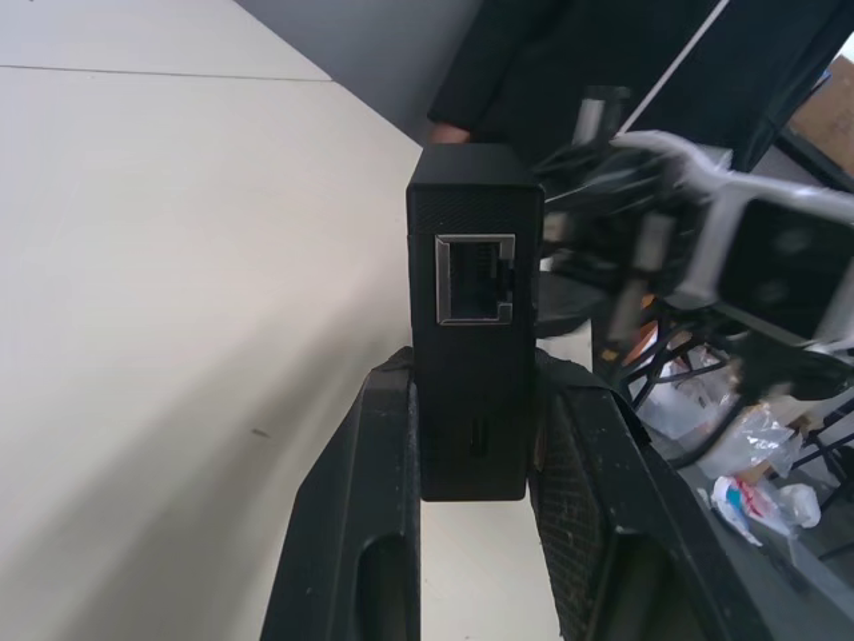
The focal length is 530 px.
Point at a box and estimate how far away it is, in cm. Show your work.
Position in the image: (470, 322)
Edges: (411, 322), (533, 322)
Apparent span = 533 - 411 = 122 px
Physical span ≈ 2.0 cm
Depth = focal length * physical span / apparent span = 530 * 2.0 / 122 = 8.7 cm
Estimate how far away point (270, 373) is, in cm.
22.0
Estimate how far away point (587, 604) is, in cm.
6.5
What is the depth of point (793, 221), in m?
0.163
